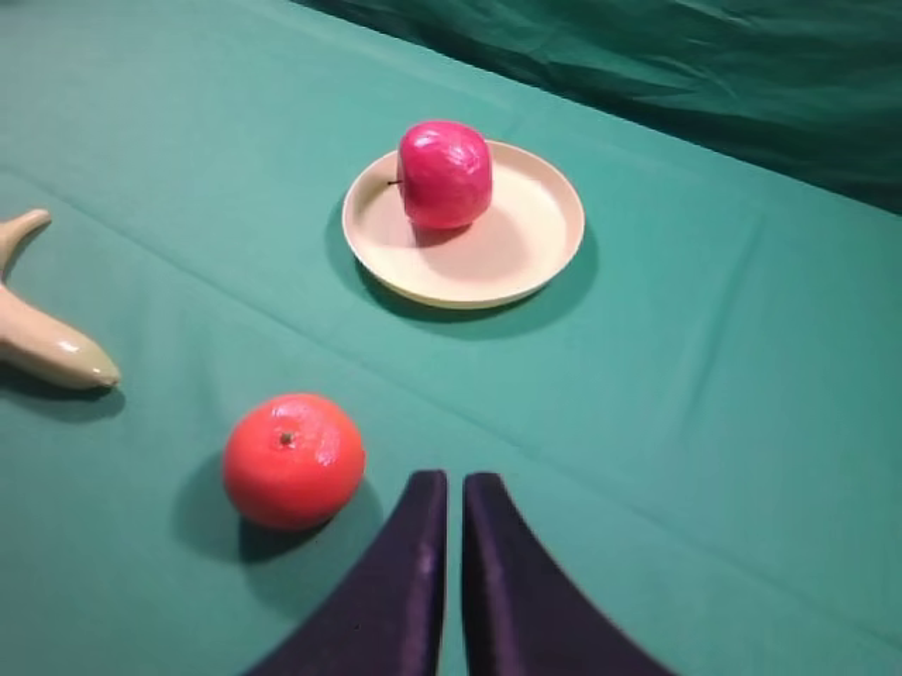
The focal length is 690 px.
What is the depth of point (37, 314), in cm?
45.5
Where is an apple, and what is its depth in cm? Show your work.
Pixel: (444, 172)
Endpoints: (440, 120), (449, 229)
Apparent size = √((449 - 440)² + (229 - 120)²) = 109 px
Actual size ≈ 7.8 cm
Distance from the camera = focal length × actual size / apparent size = 690 × 7.8 / 109 = 49.4 cm
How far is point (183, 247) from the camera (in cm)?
53.8
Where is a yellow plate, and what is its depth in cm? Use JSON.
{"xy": [536, 240], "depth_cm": 54.1}
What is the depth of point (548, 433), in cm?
44.0
